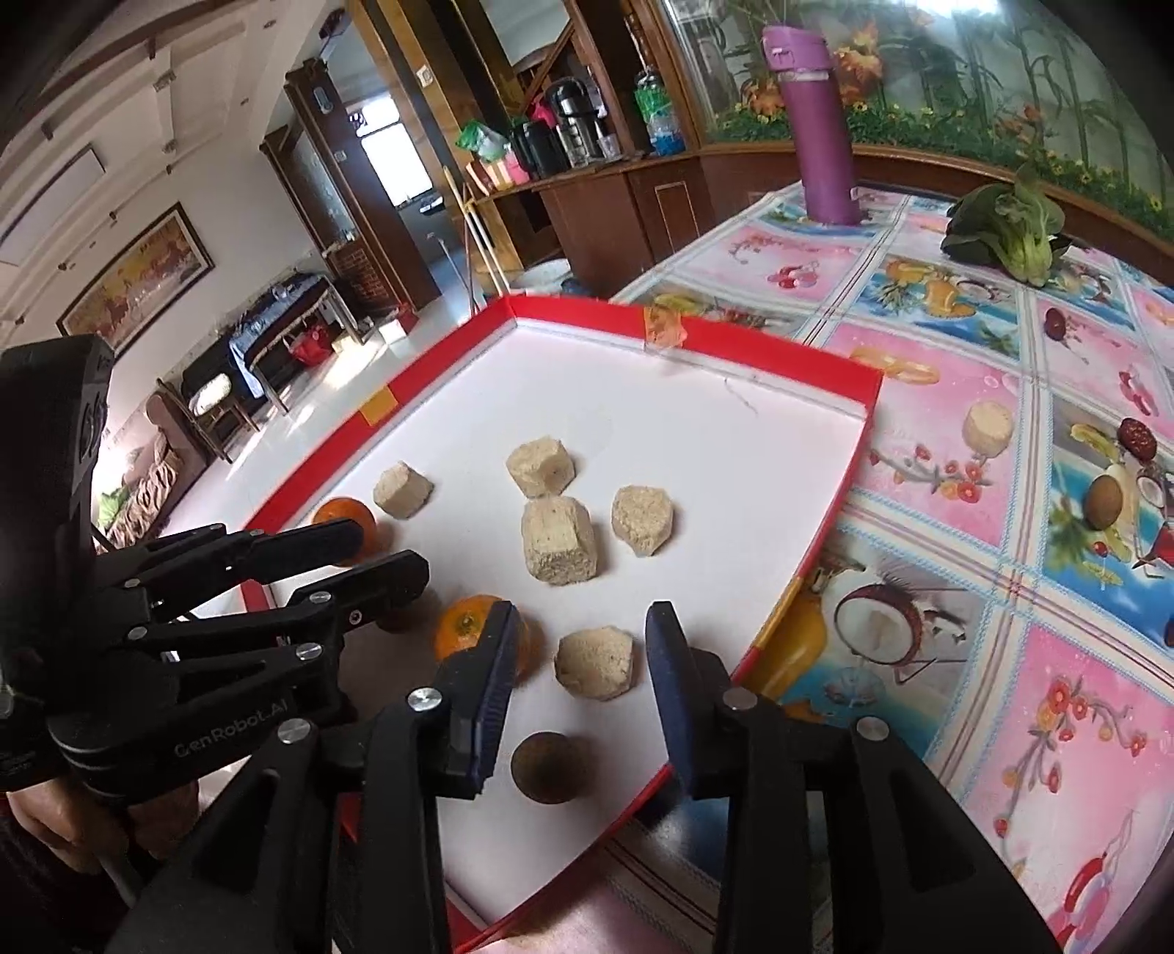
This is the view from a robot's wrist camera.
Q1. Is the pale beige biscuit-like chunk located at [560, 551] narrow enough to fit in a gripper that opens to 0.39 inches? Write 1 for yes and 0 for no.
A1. 0

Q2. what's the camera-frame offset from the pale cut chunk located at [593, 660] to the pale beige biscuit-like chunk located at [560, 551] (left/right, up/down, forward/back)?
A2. left 0.4 inches; up 1.3 inches; forward 0.7 inches

